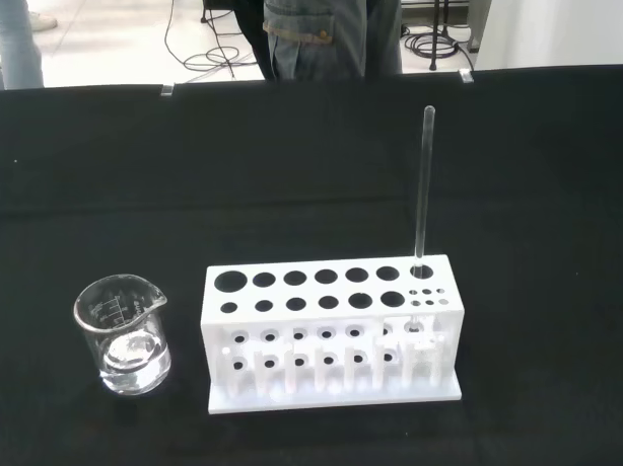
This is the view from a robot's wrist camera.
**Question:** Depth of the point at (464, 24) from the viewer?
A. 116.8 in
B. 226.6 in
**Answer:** A. 116.8 in

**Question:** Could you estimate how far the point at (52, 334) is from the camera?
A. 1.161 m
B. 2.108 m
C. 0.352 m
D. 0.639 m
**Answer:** D. 0.639 m

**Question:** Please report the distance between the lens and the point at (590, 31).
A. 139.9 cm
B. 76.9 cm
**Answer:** A. 139.9 cm

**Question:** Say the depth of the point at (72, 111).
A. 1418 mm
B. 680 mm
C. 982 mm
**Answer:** C. 982 mm

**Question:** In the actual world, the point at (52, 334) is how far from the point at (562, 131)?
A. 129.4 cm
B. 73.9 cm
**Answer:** B. 73.9 cm

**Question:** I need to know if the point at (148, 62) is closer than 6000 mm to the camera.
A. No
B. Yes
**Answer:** B. Yes

